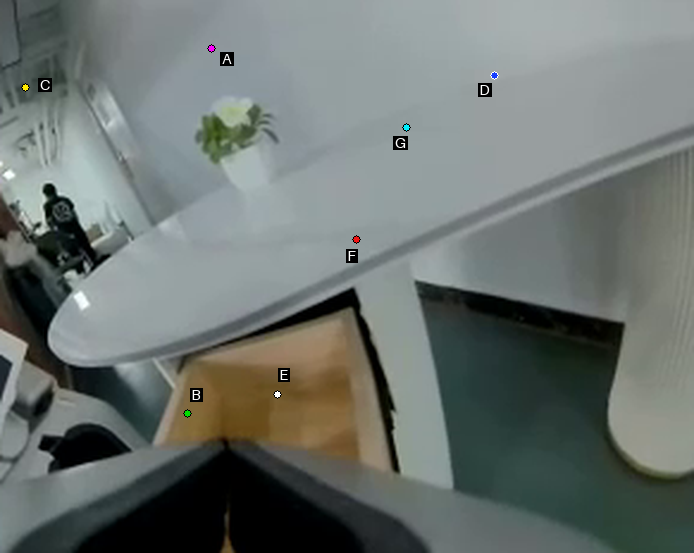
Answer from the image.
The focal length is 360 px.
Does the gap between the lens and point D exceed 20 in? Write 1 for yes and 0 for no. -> 1
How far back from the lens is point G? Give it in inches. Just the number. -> 22.6
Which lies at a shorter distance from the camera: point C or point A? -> point A
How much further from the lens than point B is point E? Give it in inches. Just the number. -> 3.3
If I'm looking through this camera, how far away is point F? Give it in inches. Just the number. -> 10.7
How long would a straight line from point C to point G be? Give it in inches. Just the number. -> 172.8
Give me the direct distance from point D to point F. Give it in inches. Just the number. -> 31.3
